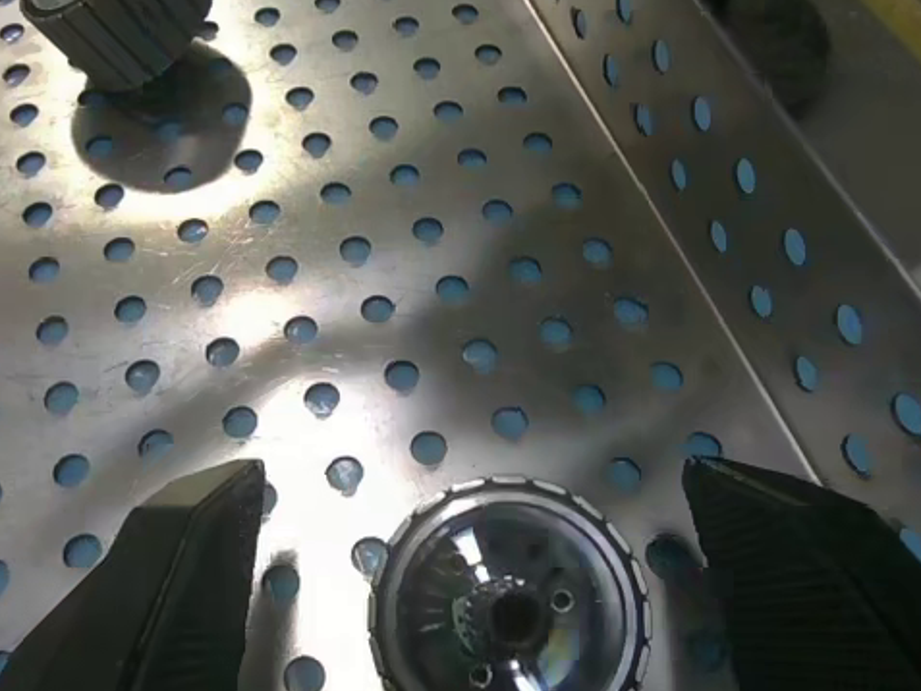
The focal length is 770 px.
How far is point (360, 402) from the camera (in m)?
0.131
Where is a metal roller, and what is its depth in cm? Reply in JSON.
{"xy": [120, 12], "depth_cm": 14.6}
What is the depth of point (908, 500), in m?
0.111
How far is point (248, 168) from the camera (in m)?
0.155
